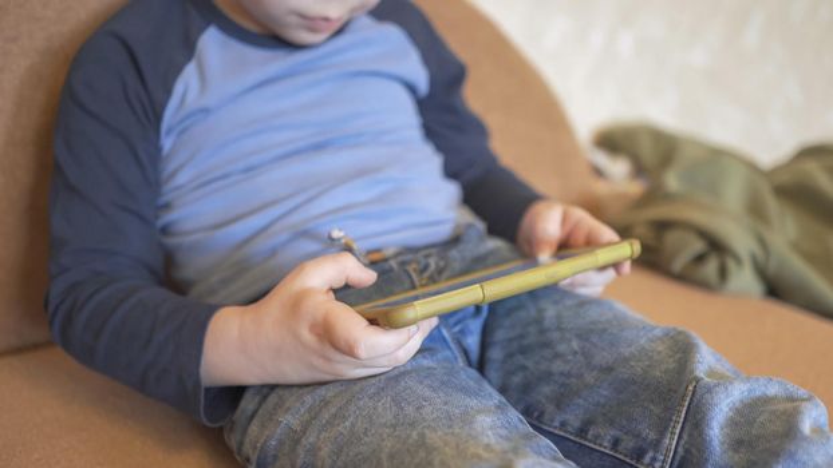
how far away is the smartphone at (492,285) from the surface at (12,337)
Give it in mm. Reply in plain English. The distance of the surface at (12,337) from the smartphone at (492,285) is about 372 mm.
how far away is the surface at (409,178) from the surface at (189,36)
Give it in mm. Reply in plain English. The distance of the surface at (189,36) from the surface at (409,178) is about 178 mm.
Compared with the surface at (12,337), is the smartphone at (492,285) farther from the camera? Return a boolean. false
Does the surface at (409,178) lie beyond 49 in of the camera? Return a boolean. false
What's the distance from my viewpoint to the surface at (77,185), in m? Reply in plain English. The surface at (77,185) has a depth from the camera of 0.712 m.
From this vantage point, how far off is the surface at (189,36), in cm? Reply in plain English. In camera coordinates, the surface at (189,36) has a depth of 76.3 cm.
